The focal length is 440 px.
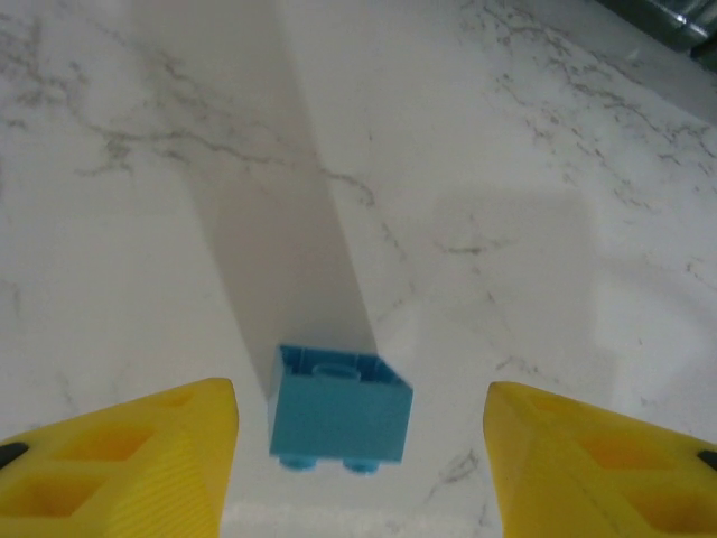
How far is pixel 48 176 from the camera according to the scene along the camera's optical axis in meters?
0.113

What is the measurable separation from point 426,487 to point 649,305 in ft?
0.331

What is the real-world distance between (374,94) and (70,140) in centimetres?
8.4

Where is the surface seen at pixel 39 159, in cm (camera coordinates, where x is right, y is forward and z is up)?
(-8.2, 11.3, 2.8)

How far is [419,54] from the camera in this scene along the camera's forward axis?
13.2 centimetres

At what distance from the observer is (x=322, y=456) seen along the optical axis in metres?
0.100

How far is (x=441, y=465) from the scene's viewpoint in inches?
5.55

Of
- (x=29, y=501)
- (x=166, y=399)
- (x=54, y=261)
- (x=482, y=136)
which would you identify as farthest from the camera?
(x=482, y=136)

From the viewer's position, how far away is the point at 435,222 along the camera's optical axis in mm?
136

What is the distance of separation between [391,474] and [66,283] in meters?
0.109

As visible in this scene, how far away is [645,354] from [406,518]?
10.2 centimetres

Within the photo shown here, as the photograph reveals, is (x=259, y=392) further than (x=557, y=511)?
Yes

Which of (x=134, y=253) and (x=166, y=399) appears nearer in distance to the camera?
(x=166, y=399)

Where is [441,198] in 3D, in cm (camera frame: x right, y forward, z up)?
(2.6, 13.6, 2.1)

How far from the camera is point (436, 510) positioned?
0.141m

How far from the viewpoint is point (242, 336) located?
0.126m

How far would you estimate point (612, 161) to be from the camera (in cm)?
14.9

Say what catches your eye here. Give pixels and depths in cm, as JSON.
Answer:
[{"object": "blue lego", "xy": [341, 408], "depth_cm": 10.0}]
